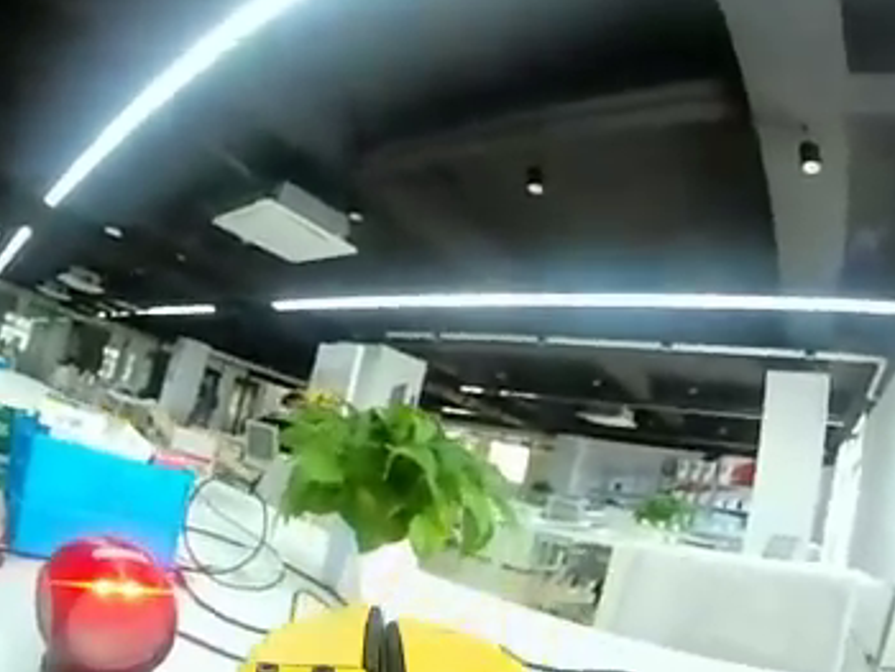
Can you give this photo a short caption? Tilted view of an open-plan office
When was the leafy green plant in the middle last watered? The photo can't show when the plant was last watered.
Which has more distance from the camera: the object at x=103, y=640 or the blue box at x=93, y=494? the blue box
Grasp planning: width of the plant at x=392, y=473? 20.5 centimeters
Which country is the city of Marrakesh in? Morocco
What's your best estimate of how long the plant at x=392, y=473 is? 31.1 centimeters
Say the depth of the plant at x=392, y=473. 71.9 centimeters
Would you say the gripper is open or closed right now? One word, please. Closed
